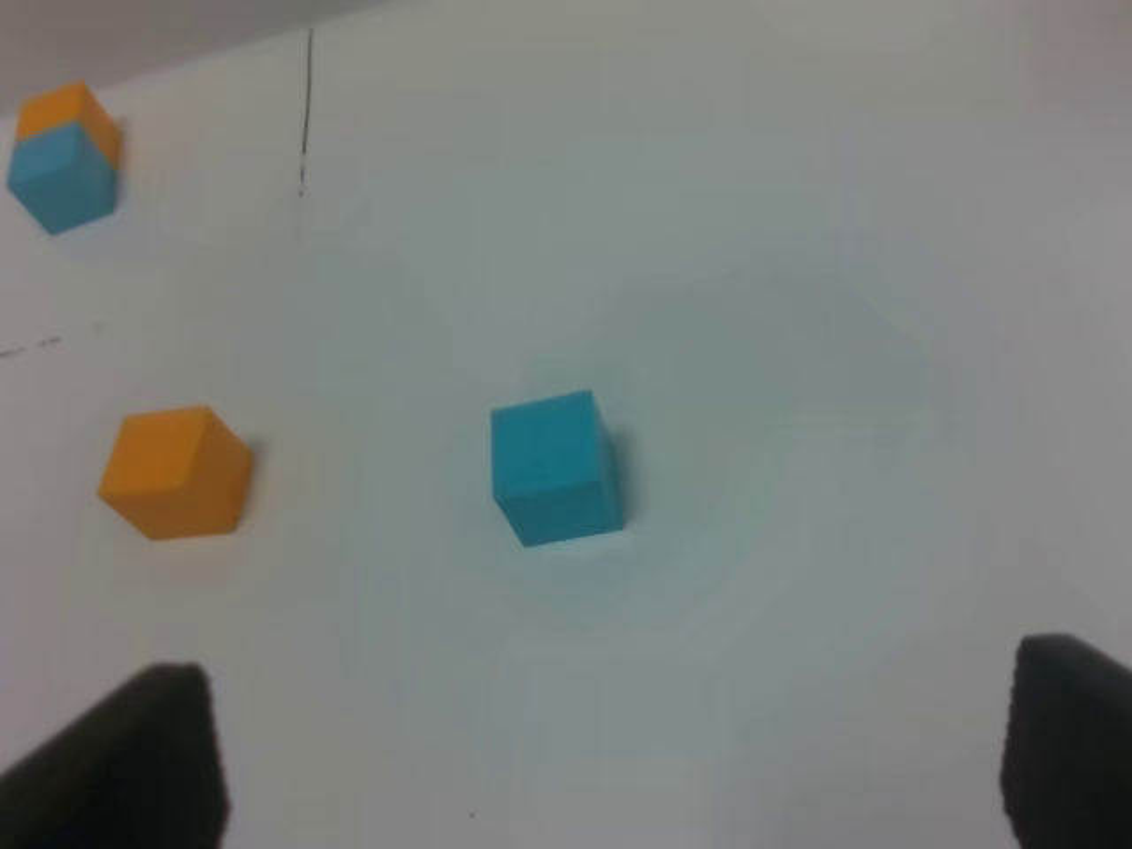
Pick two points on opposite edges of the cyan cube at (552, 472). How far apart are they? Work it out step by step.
Actual size ~ 5.3 cm
Opposite edges: (538, 401), (566, 539)
Size in pixels = sqrt((566 - 538)**2 + (539 - 401)**2) = 141 px
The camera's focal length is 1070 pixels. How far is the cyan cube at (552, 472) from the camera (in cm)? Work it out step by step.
Depth = focal length * actual size / size in pixels = 1070 * 5.3 / 141 = 40.2 cm
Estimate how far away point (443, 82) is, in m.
0.573
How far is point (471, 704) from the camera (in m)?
0.370
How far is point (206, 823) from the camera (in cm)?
11.5
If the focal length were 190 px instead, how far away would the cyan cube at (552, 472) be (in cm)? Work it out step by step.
Depth = focal length * actual size / size in pixels = 190 * 5.3 / 141 = 7.1 cm
